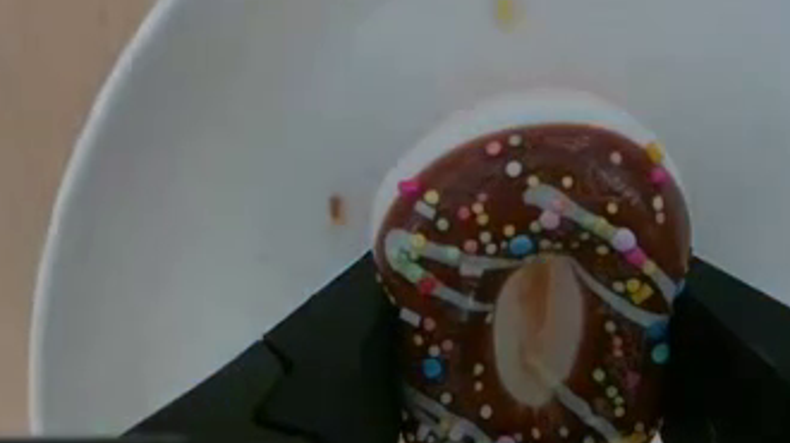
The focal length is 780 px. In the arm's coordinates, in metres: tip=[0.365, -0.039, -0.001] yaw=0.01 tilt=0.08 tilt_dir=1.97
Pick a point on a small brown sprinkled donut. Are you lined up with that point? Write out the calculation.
Small brown sprinkled donut: at (535, 314)
Going straight down, the gripper lands at: (513, 262)
Offset right in the image ≈ 0.001 m
Offset up in the image ≈ 0.005 m (measured parallel to the ground, though from here the point appears below the landing spot)
Image right, in the arm's axes = (cos(yaw), sin(yaw)) = (cos(0.01), sin(0.01)) = (1.000, 0.010)
Image up, in the arm's axes = (-sin(yaw), cos(yaw)) = (-0.010, 1.000)
Move = offset right × image right + offset up × image up = 0.001 × (1.000, 0.010) + 0.005 × (-0.010, 1.000) = (0.001, 0.005) m
Target = tip + move = (0.365, -0.039) + (0.001, 0.005) = (0.366, -0.034) m
Distance to move = √(0.001² + 0.005²) = 0.005 m
Lined up (within 0.02 m)? 0.005 < 0.02, so yes
